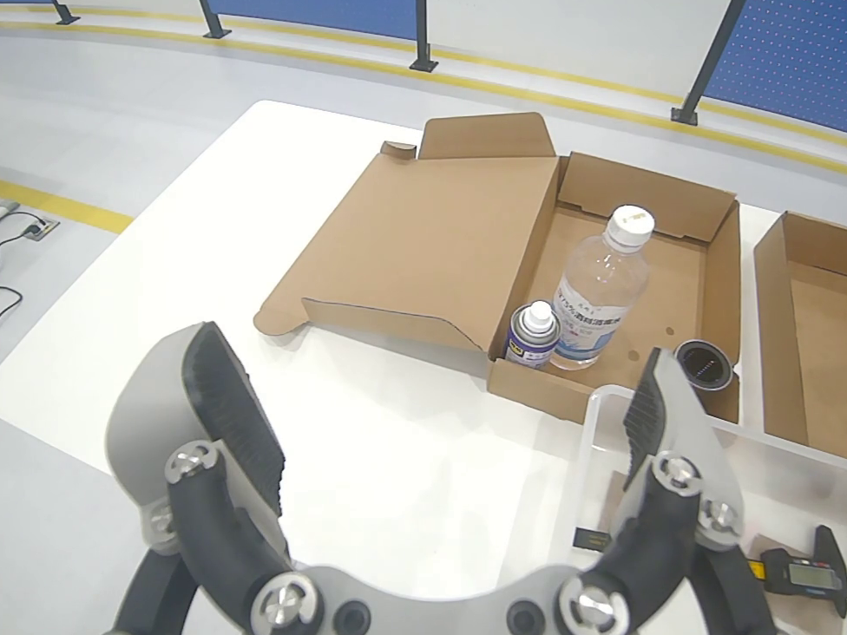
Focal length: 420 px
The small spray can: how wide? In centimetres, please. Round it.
4
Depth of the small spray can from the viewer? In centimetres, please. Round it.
34
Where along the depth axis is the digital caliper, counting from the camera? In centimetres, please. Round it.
31
